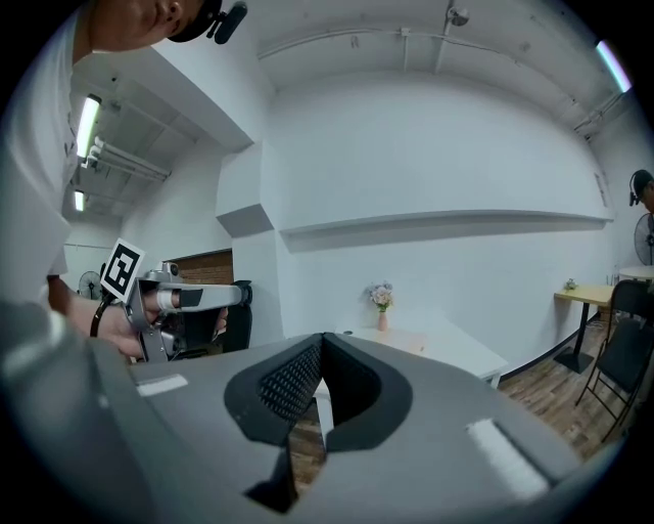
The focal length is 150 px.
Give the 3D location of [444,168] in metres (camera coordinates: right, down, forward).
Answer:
(0.797, -0.620, 0.808)

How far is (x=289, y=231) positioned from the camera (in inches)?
44.13

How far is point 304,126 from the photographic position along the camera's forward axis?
3.503ft

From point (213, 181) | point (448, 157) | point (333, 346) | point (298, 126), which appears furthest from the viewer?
point (213, 181)

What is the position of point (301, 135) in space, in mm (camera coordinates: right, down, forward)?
(-203, -1023, 1066)

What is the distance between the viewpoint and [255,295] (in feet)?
3.467

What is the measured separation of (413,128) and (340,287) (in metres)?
1.331

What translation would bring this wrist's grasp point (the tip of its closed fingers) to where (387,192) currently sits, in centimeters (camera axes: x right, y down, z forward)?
(39.6, -47.7, 79.2)

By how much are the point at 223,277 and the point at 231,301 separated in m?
1.572

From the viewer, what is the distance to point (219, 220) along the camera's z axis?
1020mm

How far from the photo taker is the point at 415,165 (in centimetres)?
85.7

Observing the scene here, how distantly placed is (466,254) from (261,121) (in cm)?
197.7

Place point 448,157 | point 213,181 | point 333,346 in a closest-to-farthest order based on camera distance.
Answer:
point 333,346 < point 448,157 < point 213,181

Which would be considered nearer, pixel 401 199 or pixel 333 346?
pixel 333 346

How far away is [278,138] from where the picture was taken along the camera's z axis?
1.118m

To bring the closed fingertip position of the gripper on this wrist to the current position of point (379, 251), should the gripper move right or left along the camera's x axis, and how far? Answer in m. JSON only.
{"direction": "right", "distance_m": 0.383}

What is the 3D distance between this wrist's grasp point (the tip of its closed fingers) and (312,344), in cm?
1.3

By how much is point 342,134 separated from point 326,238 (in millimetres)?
824

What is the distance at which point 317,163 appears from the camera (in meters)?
1.021

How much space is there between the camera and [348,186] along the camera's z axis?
37.76 inches

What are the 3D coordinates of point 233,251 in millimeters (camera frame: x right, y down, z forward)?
(-745, -67, 1127)

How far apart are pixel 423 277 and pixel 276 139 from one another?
1635 mm

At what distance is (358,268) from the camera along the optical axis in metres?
1.092

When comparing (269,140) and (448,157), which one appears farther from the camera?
(269,140)

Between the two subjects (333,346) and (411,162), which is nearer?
(333,346)

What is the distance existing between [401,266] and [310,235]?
71.2 cm

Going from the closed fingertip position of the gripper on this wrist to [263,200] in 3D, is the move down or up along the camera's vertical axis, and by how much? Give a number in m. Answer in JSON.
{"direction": "up", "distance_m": 0.439}
